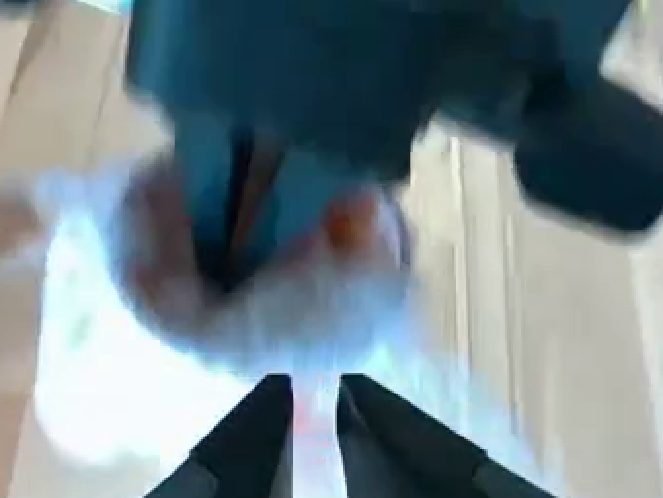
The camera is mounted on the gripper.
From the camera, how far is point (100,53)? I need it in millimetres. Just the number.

333

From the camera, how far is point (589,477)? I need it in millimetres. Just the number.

287

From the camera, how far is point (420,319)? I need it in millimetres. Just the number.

303

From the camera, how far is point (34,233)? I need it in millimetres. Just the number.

282

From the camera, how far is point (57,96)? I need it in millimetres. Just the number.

316

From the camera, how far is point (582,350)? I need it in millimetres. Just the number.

314

